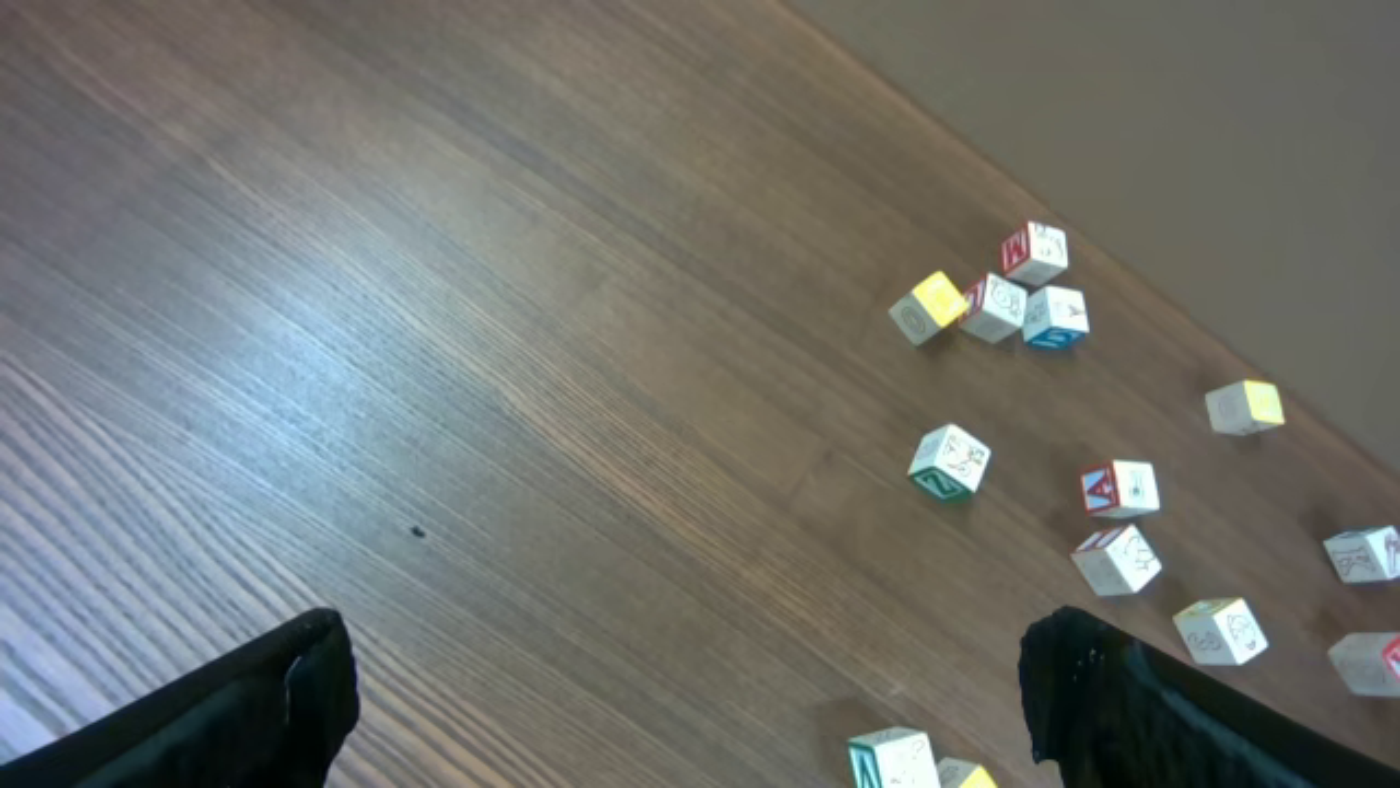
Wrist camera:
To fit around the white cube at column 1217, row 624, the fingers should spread 4 cm.
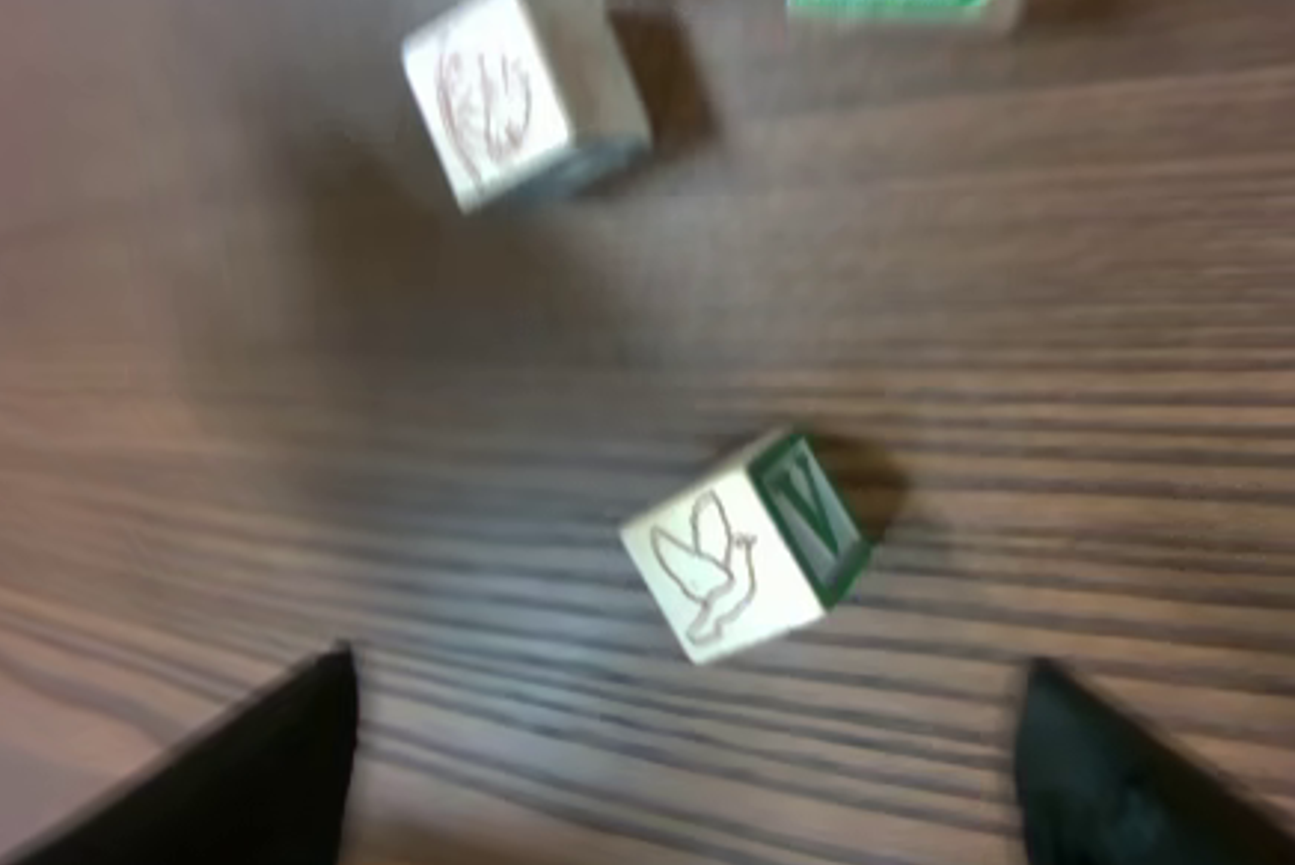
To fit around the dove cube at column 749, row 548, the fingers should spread 4 cm.
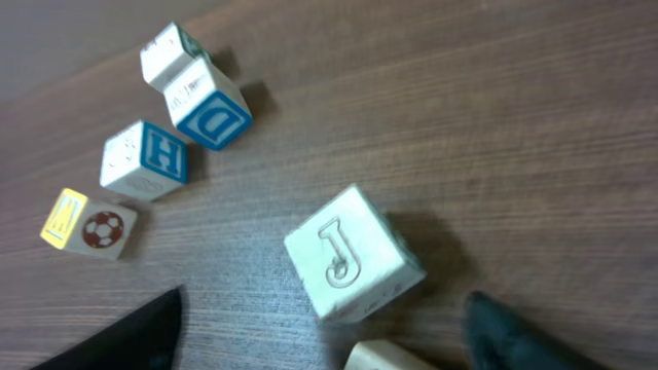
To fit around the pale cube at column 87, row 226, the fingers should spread 3 cm.
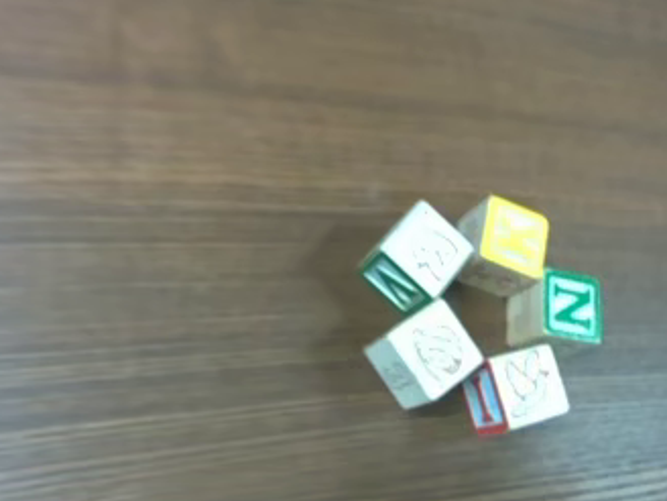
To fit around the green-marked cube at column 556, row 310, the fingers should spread 4 cm.
